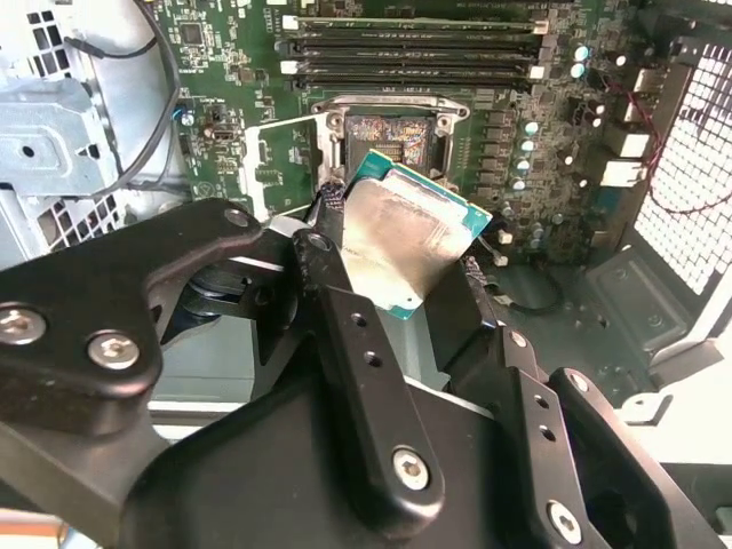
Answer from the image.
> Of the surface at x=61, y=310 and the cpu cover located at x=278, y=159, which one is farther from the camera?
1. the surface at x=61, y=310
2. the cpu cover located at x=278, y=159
2
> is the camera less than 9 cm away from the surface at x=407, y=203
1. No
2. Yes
1
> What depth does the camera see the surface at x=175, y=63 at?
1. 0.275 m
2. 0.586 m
1
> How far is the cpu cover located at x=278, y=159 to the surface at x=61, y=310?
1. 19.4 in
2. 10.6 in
2
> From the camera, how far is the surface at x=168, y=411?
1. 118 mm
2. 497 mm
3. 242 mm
3
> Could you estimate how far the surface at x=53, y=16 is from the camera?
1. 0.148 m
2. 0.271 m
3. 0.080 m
2
